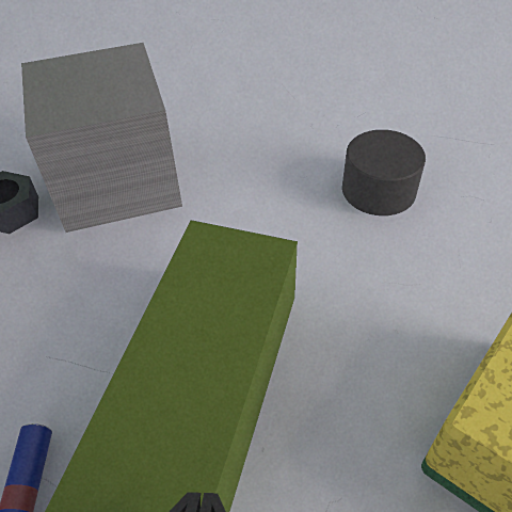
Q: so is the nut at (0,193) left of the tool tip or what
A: Yes.
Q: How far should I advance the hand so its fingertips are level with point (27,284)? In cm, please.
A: 11.0 cm in the pointing direction.
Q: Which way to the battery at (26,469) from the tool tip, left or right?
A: Looks like left.
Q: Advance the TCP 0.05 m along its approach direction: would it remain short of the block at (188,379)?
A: No.
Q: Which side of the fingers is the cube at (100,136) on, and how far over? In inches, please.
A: Just about 1.9 in left.
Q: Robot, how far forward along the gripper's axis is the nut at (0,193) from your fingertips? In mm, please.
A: Approximately 141 mm.
